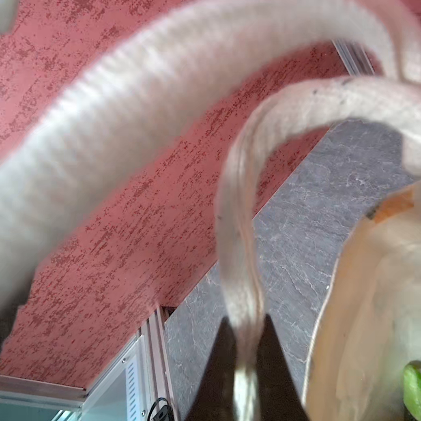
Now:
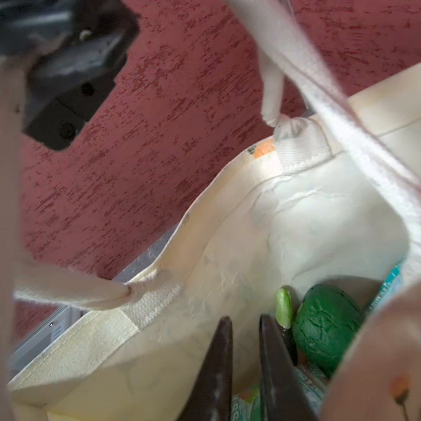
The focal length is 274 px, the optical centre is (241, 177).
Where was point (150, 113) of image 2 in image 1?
[187, 133]
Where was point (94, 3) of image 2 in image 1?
moved
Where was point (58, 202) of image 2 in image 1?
[111, 242]
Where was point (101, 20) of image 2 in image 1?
moved
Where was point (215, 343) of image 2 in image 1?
on the gripper
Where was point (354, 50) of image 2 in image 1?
out of view
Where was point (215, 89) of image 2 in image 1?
[253, 91]
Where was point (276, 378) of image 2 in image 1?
on the gripper
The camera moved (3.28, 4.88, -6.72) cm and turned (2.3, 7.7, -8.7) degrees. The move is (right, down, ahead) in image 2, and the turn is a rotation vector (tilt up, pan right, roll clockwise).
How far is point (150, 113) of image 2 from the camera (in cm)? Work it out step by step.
Match in image 1: (187, 133)
Lens distortion: small, but non-square pixels can throw off triangulation
Depth by eye: about 59.9 cm
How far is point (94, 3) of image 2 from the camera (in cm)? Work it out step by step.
Match in image 1: it moved, so can't triangulate
Depth by eye: about 6.3 cm
